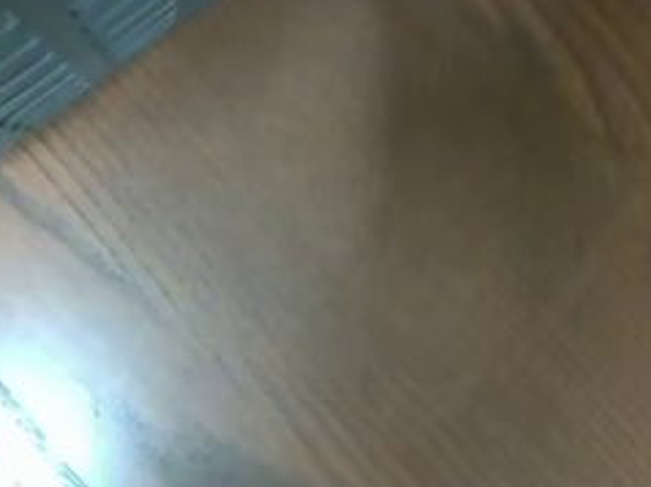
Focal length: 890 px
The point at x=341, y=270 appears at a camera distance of 360 mm.
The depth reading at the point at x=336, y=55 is 358 mm.
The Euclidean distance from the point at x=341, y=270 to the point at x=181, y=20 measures 117 mm.
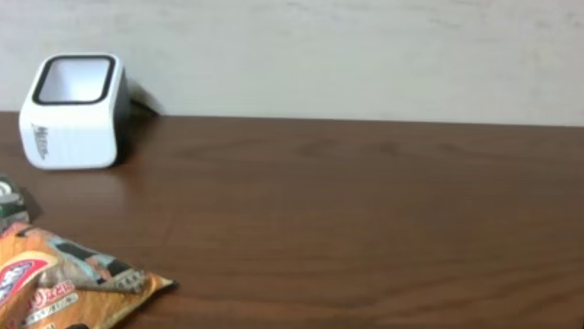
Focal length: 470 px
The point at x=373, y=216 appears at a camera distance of 413 mm.
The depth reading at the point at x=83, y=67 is 520 mm.
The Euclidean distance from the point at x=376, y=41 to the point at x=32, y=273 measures 421 mm.
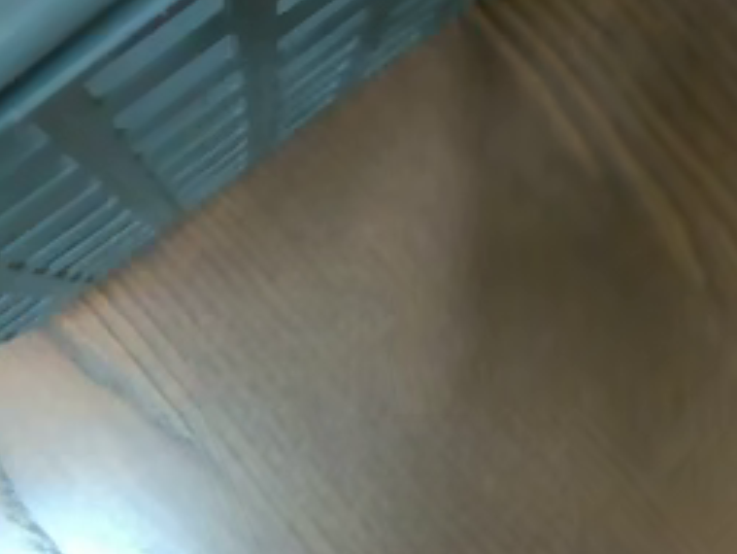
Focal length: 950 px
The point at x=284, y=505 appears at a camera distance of 349 mm.
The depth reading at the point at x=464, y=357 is 359 mm.
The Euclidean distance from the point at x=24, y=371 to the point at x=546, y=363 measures 195 mm.
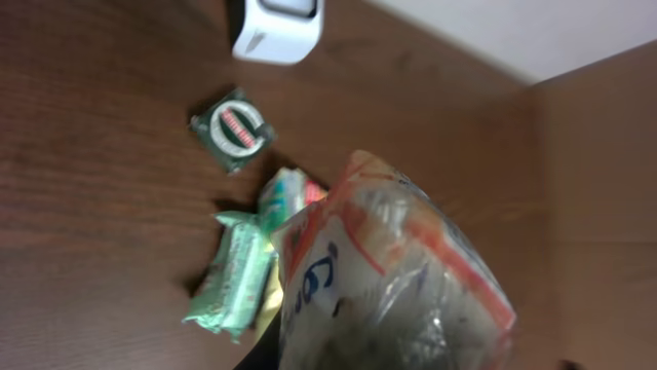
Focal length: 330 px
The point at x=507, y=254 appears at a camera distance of 664 mm.
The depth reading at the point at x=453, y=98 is 607 mm.
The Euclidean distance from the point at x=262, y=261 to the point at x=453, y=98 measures 467 mm.
